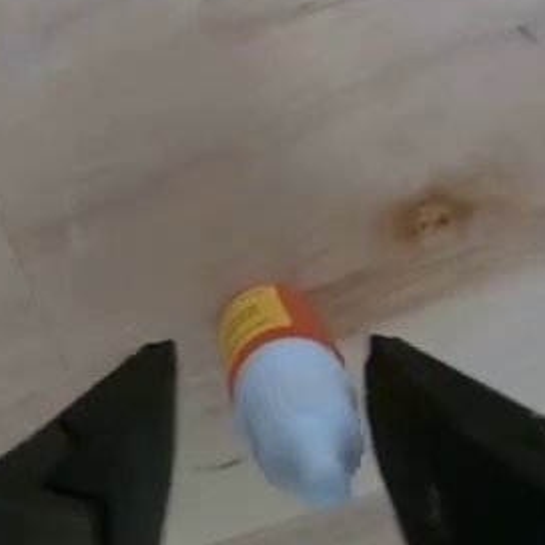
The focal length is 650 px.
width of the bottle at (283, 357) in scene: 17 millimeters.
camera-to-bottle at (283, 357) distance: 98 millimeters.
